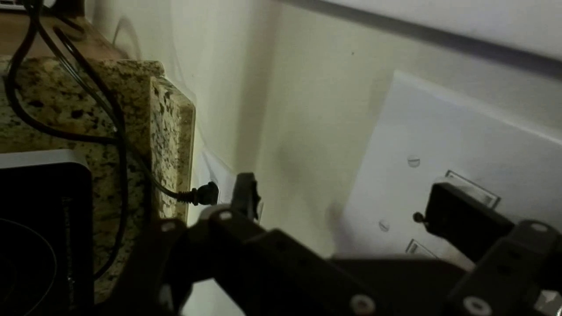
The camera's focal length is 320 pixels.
Give me the direct distance from point (106, 122) to point (174, 116). I need it in millimeters. Answer in a sentence.
The distance of point (106, 122) from point (174, 116) is about 113 mm.
Any idea how far point (488, 32) is from point (58, 52) in millimeters? Answer in a sentence.
The real-world distance between point (488, 32) and point (58, 52) is approximately 409 mm.
how far is it point (10, 41) to point (317, 83)
I need it in millimeters. Answer in a sentence.
A string stretched from point (10, 41) to point (317, 83) would measure 702 mm.
